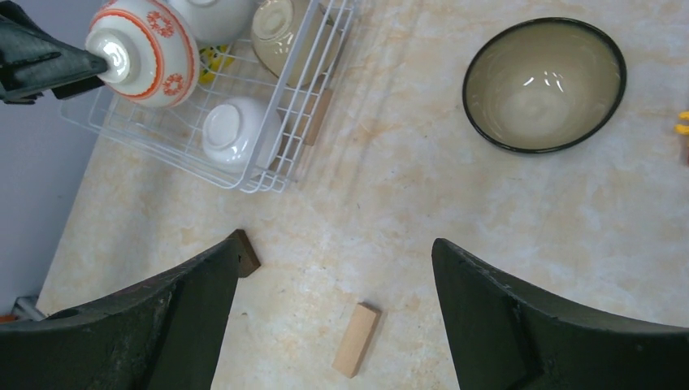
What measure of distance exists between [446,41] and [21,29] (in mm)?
417

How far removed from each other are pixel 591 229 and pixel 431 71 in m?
0.236

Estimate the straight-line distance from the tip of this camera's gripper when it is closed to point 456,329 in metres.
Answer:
0.057

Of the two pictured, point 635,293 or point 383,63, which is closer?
point 635,293

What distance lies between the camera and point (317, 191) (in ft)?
1.470

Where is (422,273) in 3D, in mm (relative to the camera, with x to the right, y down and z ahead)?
(83, 81, 373)

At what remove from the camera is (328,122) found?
0.461 meters

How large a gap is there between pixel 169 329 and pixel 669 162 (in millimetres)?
397

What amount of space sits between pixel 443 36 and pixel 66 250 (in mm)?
745

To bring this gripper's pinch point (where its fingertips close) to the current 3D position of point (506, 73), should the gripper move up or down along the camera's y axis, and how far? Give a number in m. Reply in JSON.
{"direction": "up", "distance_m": 0.140}

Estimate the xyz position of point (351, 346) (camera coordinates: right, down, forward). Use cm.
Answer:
(0.7, 15.9, 37.4)

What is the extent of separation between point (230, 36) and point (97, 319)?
0.515 metres

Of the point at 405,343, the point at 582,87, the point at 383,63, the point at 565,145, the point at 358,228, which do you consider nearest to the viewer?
the point at 565,145

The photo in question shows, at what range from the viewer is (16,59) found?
30.3 centimetres

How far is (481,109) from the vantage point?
335 mm

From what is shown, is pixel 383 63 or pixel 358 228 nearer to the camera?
pixel 358 228

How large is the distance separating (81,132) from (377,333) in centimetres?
71.6

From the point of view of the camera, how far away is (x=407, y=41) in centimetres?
43.5

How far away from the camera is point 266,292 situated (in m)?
0.451

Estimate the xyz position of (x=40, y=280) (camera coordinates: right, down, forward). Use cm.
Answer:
(-62.2, 17.0, 70.9)

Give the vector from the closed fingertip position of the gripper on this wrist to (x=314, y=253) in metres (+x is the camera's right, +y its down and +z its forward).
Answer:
(-0.033, 0.049, 0.283)

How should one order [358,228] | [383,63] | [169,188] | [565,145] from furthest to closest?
1. [169,188]
2. [383,63]
3. [358,228]
4. [565,145]

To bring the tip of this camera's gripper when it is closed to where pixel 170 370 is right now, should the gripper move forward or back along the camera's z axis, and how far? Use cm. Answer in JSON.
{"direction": "back", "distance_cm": 6.1}

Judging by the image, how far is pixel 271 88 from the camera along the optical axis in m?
0.514

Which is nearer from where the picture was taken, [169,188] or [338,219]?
[338,219]

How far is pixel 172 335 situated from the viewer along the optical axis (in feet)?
0.291

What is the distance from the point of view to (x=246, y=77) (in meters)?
0.539
